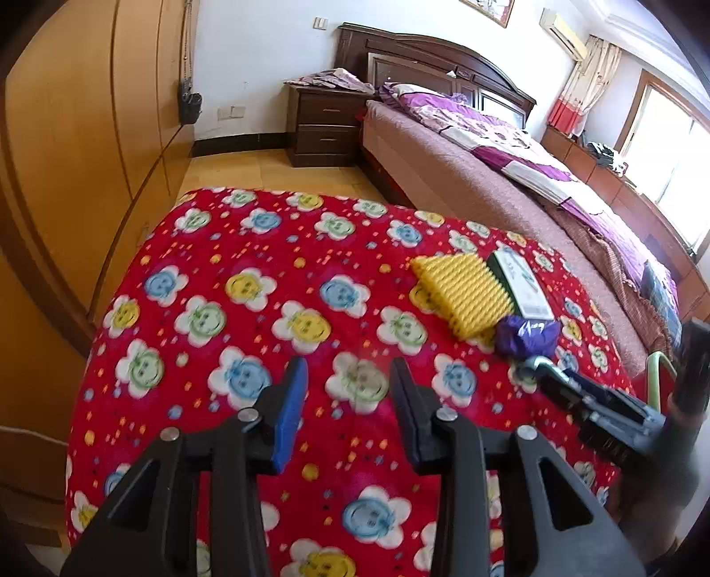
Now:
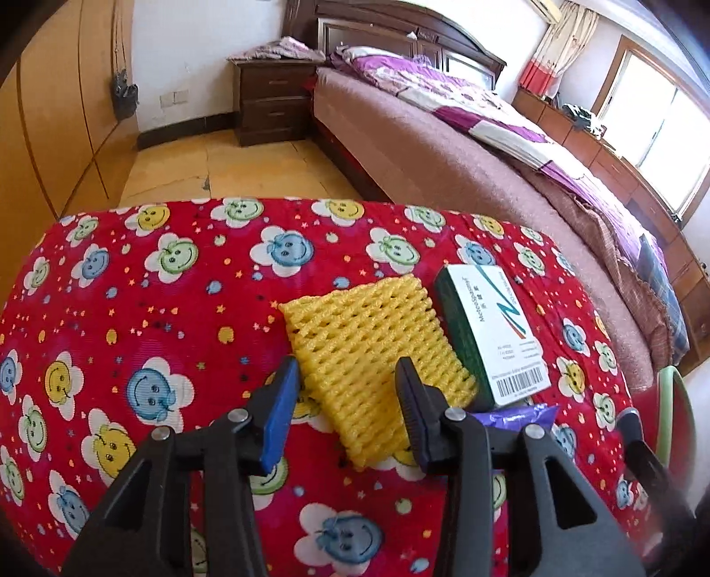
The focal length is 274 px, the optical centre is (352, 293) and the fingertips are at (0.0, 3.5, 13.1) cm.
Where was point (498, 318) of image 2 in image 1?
[522, 280]
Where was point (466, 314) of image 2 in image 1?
[506, 274]
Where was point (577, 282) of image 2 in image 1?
[577, 280]
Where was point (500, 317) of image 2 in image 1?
[523, 281]
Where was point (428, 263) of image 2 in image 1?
[481, 252]
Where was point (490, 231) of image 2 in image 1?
[517, 241]
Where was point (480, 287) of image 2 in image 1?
[512, 263]
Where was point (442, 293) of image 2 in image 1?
[492, 265]
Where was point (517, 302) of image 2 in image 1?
[534, 279]
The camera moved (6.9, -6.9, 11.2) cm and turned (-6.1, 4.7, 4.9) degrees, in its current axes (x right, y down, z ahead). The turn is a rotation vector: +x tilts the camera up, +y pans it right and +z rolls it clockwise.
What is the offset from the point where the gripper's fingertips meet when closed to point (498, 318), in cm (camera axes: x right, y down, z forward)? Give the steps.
Match in image 1: (522, 280)
Lens distortion: too large to triangulate
Depth ~ 14.1 cm
Right of the camera ~ 8.4 cm
Down from the camera ~ 1.4 cm
From the fingertips = (right, down, depth) - fingertips = (8.4, 1.4, 14.1) - (0.0, 3.5, 13.1) = (8.4, -2.1, 1.0) cm
Between the fingers? no
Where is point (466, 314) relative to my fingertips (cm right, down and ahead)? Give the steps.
Match in image 1: (506, 274)
Lens distortion: too large to triangulate
Depth ~ 13.7 cm
Right of the camera ~ 6.1 cm
Down from the camera ~ 1.1 cm
From the fingertips = (right, down, depth) - fingertips = (6.1, 1.1, 13.7) - (0.0, 3.5, 13.1) = (6.1, -2.4, 0.6) cm
Between the fingers? no
